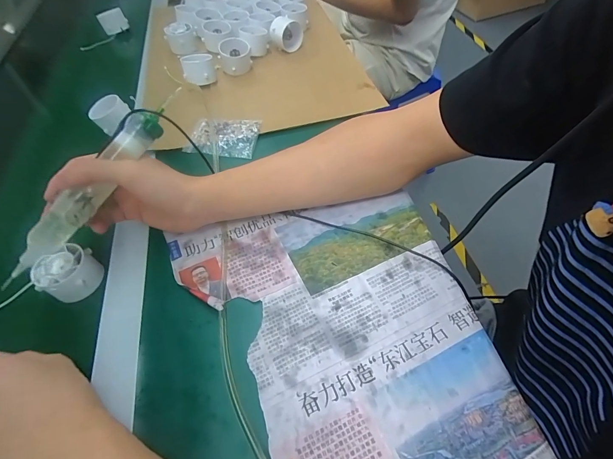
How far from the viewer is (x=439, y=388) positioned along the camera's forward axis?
0.887 ft

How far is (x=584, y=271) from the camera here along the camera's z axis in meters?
0.253

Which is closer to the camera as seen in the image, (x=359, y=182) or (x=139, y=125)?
(x=139, y=125)

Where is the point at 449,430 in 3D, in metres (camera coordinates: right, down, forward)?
(0.107, 0.151, 0.252)

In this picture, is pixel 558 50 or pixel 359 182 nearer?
pixel 558 50

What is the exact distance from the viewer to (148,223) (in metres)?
0.368

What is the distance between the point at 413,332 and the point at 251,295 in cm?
15.3

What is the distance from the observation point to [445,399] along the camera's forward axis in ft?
0.870

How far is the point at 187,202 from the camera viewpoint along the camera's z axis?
0.334m

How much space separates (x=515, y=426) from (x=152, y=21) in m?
0.814

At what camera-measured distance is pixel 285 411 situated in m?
0.263

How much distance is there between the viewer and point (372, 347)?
293mm

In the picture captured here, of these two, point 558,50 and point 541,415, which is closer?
point 558,50

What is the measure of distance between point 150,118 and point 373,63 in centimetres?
78.1

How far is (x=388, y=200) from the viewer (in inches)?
15.49

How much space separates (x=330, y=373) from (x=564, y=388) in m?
0.210

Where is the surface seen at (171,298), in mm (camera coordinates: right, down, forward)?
(-132, 68, 332)

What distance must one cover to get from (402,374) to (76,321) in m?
0.313

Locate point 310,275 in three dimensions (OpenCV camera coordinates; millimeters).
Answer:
(4, 46, 338)

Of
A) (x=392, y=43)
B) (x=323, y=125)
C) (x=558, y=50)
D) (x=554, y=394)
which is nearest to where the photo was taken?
(x=558, y=50)

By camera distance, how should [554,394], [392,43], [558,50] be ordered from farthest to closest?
[392,43]
[554,394]
[558,50]

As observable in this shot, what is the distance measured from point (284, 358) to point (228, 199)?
0.545 feet

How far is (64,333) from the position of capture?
0.326 m
